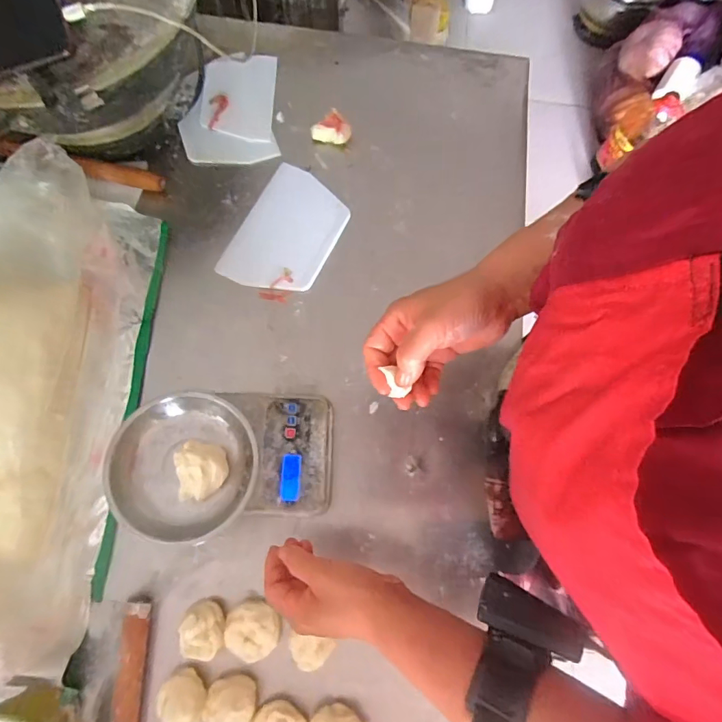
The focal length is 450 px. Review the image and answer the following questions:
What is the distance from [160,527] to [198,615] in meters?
0.107

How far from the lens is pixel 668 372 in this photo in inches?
6.51

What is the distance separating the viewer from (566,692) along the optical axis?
29.4cm

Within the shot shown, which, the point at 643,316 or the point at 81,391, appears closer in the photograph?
the point at 643,316

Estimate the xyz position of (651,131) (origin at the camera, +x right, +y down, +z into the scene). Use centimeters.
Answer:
(99.3, -78.3, 153.8)

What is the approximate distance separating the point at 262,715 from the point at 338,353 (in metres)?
0.400

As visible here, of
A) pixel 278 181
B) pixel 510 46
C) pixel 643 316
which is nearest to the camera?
pixel 643 316

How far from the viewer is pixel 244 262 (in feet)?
1.984

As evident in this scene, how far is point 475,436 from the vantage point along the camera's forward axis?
1.842 ft

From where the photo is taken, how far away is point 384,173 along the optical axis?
0.656 meters

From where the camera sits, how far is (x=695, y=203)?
7.05 inches

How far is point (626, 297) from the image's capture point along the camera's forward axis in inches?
7.89

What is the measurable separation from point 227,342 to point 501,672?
45.3cm

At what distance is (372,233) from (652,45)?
1616mm

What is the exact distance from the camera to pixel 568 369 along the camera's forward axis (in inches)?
8.72

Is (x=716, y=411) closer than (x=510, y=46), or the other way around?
(x=716, y=411)

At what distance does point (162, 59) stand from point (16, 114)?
0.521 ft

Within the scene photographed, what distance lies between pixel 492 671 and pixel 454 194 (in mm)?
581

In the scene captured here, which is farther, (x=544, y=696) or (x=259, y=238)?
(x=259, y=238)

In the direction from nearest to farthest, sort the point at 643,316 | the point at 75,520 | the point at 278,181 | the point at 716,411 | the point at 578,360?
the point at 716,411, the point at 643,316, the point at 578,360, the point at 75,520, the point at 278,181

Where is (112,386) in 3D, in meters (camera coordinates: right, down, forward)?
(-0.307, 0.032, 0.557)

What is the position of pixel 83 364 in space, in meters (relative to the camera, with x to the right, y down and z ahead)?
(-0.339, 0.005, 0.549)

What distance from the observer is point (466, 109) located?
696mm
